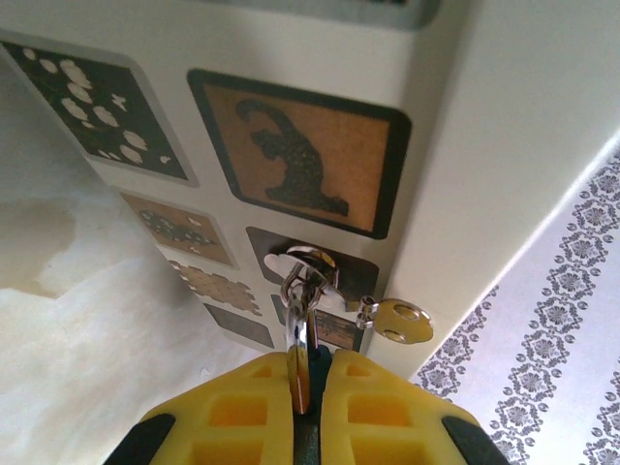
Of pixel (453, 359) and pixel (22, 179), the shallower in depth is pixel (22, 179).
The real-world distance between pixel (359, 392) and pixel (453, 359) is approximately 66cm.
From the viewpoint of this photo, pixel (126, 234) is 12cm away.
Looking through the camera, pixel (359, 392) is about 7cm away.
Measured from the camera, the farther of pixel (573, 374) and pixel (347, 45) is pixel (573, 374).
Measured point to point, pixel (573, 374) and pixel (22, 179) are 76cm apart.
